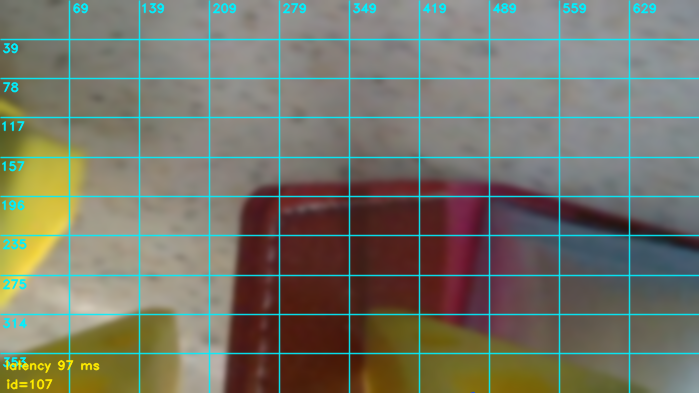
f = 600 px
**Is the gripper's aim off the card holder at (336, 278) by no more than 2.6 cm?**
Yes.

